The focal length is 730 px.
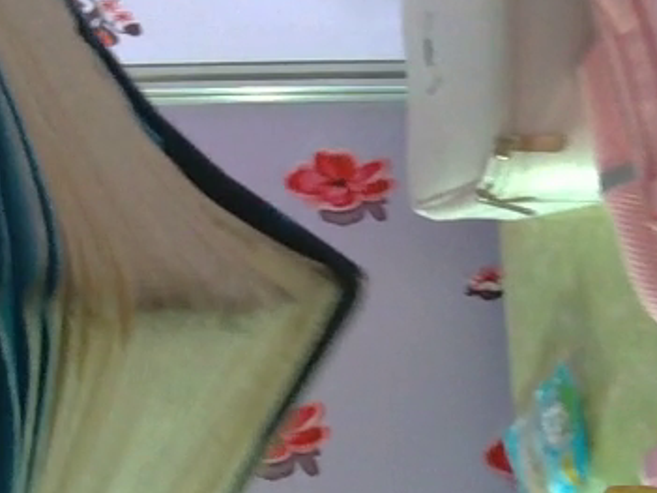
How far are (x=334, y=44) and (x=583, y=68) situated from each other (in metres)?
0.40

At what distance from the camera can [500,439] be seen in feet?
2.46

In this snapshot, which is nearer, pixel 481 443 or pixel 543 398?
pixel 543 398

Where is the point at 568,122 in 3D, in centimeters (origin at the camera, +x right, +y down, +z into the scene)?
(13.2, -6.9, 42.6)

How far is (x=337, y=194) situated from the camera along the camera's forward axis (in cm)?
80.9

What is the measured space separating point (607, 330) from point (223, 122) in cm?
47.8

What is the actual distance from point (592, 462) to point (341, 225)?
36.6 centimetres

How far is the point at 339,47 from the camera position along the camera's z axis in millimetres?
787

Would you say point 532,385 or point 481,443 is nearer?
point 532,385

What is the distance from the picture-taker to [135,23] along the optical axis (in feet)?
2.36

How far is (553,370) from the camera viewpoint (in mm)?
593

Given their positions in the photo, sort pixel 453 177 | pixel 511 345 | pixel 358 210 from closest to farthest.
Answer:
pixel 453 177 < pixel 511 345 < pixel 358 210

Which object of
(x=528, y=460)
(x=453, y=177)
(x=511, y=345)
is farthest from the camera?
(x=511, y=345)

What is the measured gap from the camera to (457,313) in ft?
2.57

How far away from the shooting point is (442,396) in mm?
759

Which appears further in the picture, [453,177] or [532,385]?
[532,385]

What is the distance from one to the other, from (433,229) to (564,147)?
1.239 ft

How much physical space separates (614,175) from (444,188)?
17.0 cm

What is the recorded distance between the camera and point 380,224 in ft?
2.63

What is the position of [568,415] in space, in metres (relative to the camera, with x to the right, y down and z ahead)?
(0.164, 0.117, 0.528)

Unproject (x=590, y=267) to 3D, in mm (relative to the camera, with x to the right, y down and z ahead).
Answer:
(177, 14, 525)

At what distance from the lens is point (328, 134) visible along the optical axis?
82.5 cm

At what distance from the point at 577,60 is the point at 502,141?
2.32 inches
